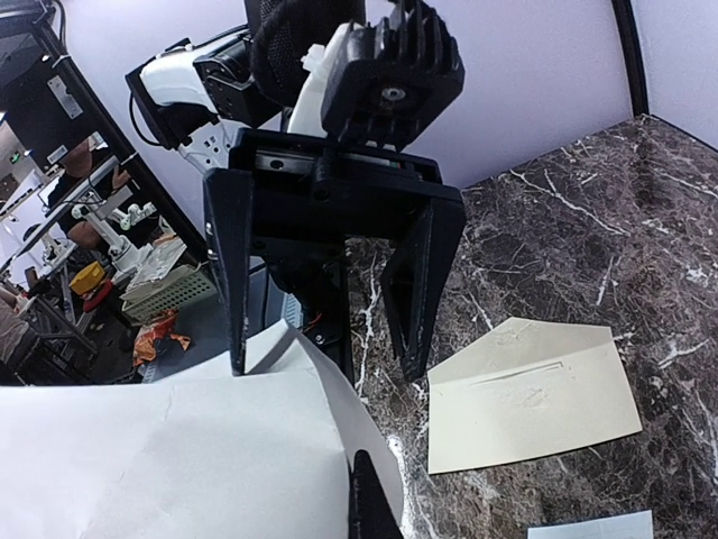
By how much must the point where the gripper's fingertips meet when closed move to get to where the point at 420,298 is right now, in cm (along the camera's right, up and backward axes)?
(2.9, 4.0, -6.4)

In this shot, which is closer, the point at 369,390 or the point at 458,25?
the point at 369,390

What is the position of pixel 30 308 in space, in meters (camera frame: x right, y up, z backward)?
(-2.366, -0.281, -2.182)

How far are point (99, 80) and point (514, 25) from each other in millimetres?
774

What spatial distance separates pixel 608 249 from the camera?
0.431 metres

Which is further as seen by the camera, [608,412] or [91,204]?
[91,204]

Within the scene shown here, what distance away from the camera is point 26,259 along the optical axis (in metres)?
2.643

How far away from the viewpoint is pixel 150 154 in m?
0.670

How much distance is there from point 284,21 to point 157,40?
21.67 inches

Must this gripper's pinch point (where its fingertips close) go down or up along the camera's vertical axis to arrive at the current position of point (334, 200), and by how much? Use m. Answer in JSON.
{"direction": "up", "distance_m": 0.083}

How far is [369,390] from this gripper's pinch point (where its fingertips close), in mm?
385

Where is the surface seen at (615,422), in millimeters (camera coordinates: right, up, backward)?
(254, -145, -286)

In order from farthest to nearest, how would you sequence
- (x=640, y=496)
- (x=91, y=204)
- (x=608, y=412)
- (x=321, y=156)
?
(x=91, y=204) > (x=608, y=412) > (x=640, y=496) > (x=321, y=156)

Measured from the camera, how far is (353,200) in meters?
0.171

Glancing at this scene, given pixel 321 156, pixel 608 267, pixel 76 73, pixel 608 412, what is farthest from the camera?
pixel 76 73

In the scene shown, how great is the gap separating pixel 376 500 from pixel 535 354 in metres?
0.372

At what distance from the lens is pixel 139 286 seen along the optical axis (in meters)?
0.809

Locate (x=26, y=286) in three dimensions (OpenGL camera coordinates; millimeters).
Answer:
(-2825, -145, -2555)

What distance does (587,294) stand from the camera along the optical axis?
40.5 cm

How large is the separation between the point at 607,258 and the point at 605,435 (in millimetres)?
240

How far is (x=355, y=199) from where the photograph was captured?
0.561 ft

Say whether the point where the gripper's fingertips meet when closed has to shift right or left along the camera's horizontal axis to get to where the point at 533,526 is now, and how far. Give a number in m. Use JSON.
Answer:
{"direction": "right", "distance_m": 0.163}

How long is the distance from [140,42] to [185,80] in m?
0.395

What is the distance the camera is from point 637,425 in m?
0.271

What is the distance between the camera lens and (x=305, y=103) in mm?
185

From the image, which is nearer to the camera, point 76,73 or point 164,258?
point 76,73

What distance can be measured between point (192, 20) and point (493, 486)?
30.64 inches
